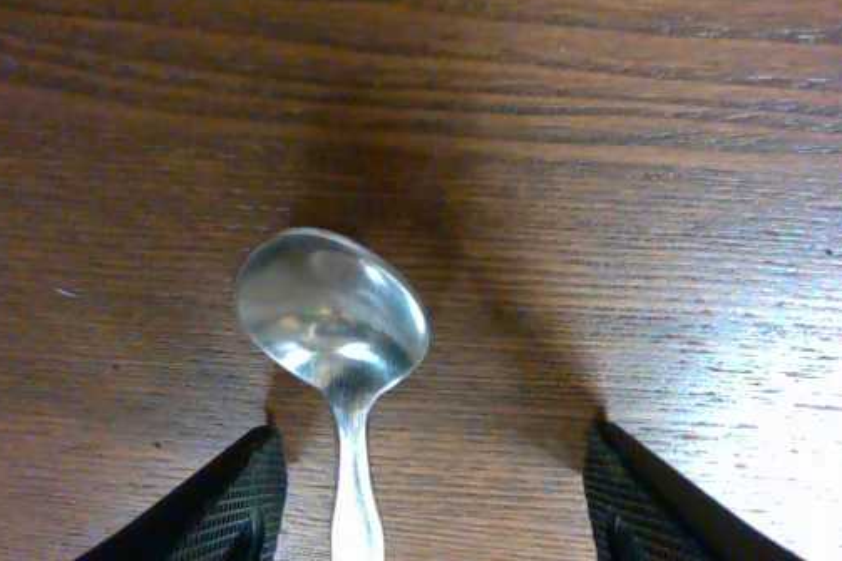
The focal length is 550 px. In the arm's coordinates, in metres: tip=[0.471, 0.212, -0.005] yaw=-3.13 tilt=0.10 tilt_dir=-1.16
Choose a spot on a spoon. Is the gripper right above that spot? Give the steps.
Spoon: pixel (330, 312)
Where the gripper would land: (434, 445)
Error right in the image: about -0.016 m
Error up in the image: about 0.029 m
Image right, in the arm's axes = (cos(yaw), sin(yaw)) = (cos(-3.13), sin(-3.13)) = (-1.000, -0.012)
Image up, in the arm's axes = (-sin(yaw), cos(yaw)) = (0.012, -1.000)
Move = error right * image right + error up * image up = -0.016 * (-1.000, -0.012) + 0.029 * (0.012, -1.000) = (0.016, -0.029) m
Goal = tip + move = (0.471, 0.212) + (0.016, -0.029) = (0.487, 0.183) m
Distance to move = sqrt(0.016^2 + (-0.029)^2) = 0.033 m
Lined up (within 0.02 m)? 0.033 >= 0.02, so no
